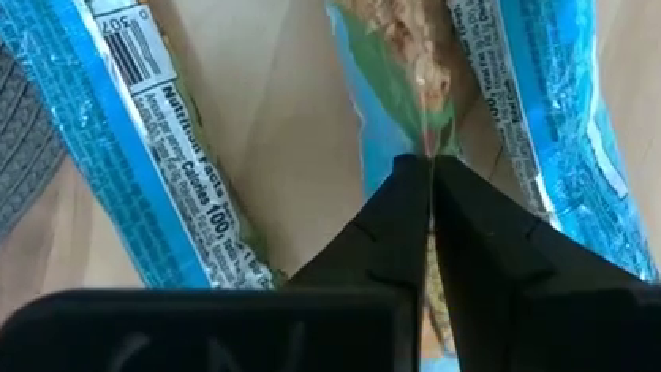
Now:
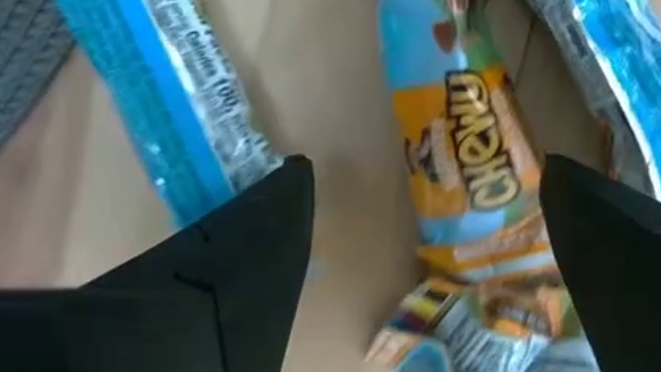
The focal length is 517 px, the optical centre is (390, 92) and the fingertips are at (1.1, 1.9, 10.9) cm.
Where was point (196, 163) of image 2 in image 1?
[191, 283]
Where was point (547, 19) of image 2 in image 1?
[514, 168]
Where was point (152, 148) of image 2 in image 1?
[153, 272]
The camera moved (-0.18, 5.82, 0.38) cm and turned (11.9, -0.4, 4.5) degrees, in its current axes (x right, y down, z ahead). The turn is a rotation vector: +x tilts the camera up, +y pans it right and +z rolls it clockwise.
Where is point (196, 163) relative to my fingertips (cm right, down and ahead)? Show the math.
In image 1: (191, 283)
Lens distortion: small
Corrected for the turn = (191, 283) rotated by (-11.9, 0.4, -4.5) degrees = (195, 434)
Parallax in y = 434 - 163 = 271 px
Pixels from centre = 434 - 92 = 342 px
Depth = (focal length * move down - pixels from centre * move ahead) / parallax = (517 * 5.82 - 342 * 0.38) / 271 = (3008.94 - 129.96) / 271 = 2878.98 / 271 = 10.6 cm
Right of the camera = (x - centre x) * depth / focal length = (196 - 390) * 10.6 / 517 = -4.0 cm
Down from the camera = (y - centre y) * depth / focal length = (163 - 92) * 10.6 / 517 = 1.5 cm
Offset = (right, down, depth) - fingertips = (-4.0, 1.5, 10.6) - (1.1, 1.9, 10.9) = (-5.1, -0.4, -0.3) cm
Between the fingers? no
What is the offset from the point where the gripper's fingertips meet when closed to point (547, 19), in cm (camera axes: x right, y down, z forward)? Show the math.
In image 1: (514, 168)
Lens distortion: small
Corrected for the turn = (514, 168) rotated by (-11.9, 0.4, -4.5) degrees = (535, 272)
Parallax in y = 272 - 19 = 253 px
Pixels from centre = 272 - 92 = 180 px
Depth = (focal length * move down - pixels from centre * move ahead) / parallax = (517 * 5.82 - 180 * 0.38) / 253 = (3008.94 - 68.4) / 253 = 2940.54 / 253 = 11.6 cm
Right of the camera = (x - centre x) * depth / focal length = (547 - 390) * 11.6 / 517 = 3.5 cm
Down from the camera = (y - centre y) * depth / focal length = (19 - 92) * 11.6 / 517 = -1.6 cm
Offset = (right, down, depth) - fingertips = (3.5, -1.6, 11.6) - (1.1, 1.9, 10.9) = (2.4, -3.5, 0.7) cm
Between the fingers? no
